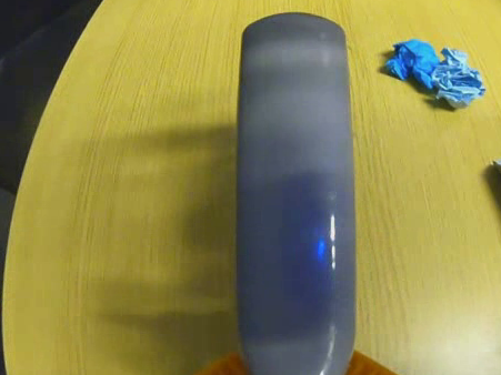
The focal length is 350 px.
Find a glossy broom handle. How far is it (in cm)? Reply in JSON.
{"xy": [292, 109], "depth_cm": 10.7}
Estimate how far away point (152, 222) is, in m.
0.233
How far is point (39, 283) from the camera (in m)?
0.210
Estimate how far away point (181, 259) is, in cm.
22.2
